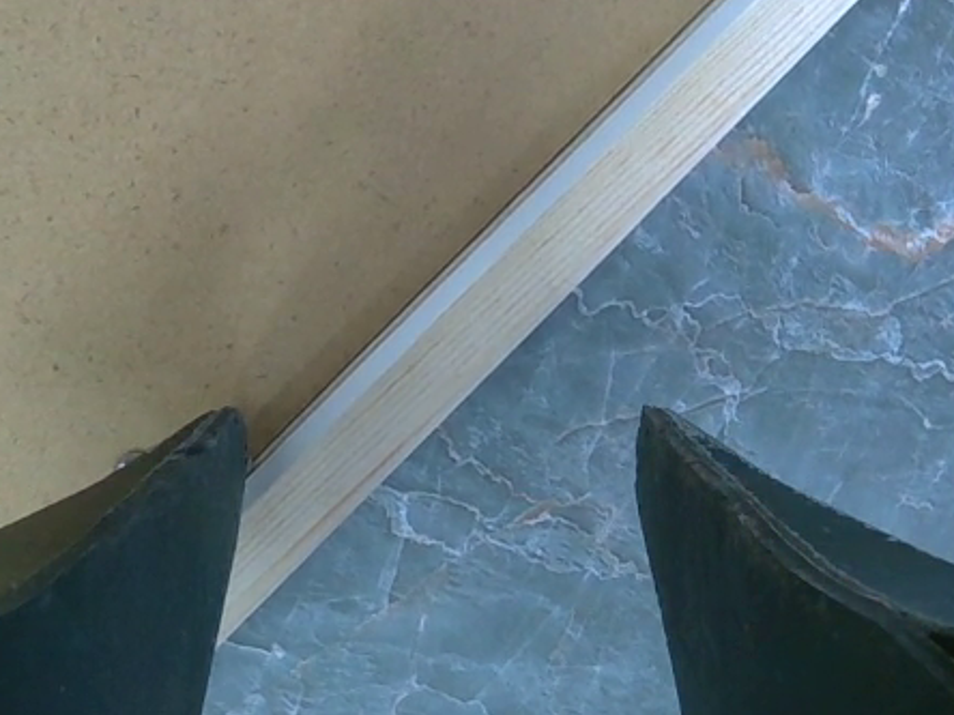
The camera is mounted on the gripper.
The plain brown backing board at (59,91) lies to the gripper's left.
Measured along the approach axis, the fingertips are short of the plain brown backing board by 2.6cm.
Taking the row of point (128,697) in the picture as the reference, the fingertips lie above it.
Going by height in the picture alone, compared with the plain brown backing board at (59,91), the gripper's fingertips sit lower.
